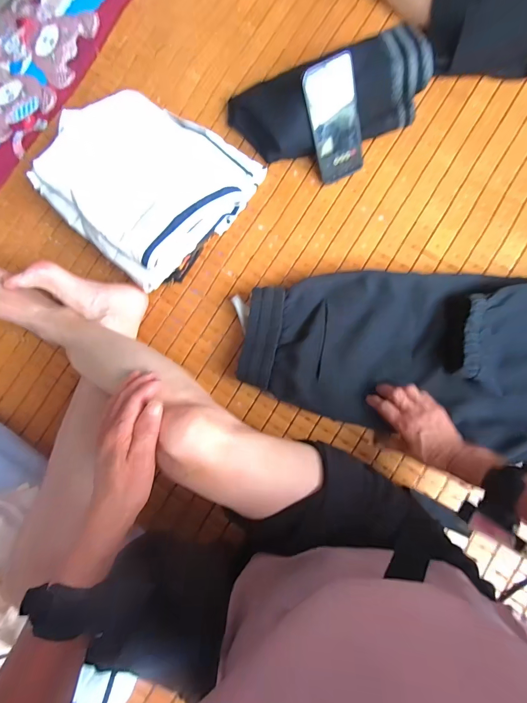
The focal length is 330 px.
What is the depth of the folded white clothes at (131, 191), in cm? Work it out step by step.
Edges: (69, 108), (218, 236)
True size parallel to the image plane ~ 33.4 cm
Size in pixels = sqrt((218 - 69)**2 + (236 - 108)**2) = 196 px
Distance = focal length * true size / size in pixels = 330 * 33.4 / 196 = 56.2 cm
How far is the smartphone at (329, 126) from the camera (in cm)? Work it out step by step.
Edges: (325, 59), (341, 179)
True size parallel to the image plane ~ 19.6 cm
Size in pixels = sqrt((341 - 325)**2 + (179 - 59)**2) = 121 px
Distance = focal length * true size / size in pixels = 330 * 19.6 / 121 = 53.5 cm
